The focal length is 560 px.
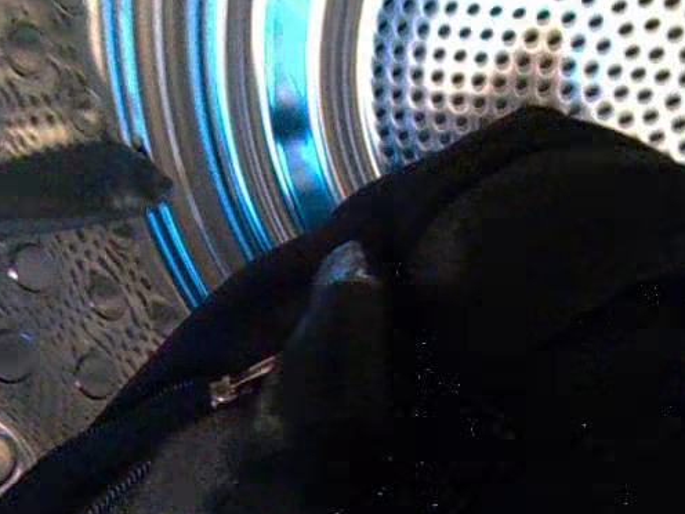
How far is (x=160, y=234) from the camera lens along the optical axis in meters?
0.382

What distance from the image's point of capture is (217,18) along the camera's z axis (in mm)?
362

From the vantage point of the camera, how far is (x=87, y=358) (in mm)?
338

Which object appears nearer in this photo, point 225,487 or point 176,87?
point 225,487

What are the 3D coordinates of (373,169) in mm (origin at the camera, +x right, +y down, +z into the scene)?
(22, -62, 399)

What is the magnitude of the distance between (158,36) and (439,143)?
194 millimetres

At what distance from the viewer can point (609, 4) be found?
0.322 m

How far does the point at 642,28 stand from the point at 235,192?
273mm

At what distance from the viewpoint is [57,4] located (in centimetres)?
33.6

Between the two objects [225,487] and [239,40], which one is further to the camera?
[239,40]

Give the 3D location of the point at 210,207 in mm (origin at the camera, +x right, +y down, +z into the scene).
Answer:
(-93, -34, 393)

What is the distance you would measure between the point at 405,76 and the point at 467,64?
0.137ft

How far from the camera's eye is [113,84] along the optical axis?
362mm

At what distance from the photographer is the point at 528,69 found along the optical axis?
1.144ft

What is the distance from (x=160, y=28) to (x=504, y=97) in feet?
0.729

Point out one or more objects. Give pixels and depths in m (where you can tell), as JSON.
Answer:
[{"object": "black garment", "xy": [569, 366]}, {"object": "drum", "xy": [569, 62], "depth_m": 0.340}, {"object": "zipper", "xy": [238, 383]}]

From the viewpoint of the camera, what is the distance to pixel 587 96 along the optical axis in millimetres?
341
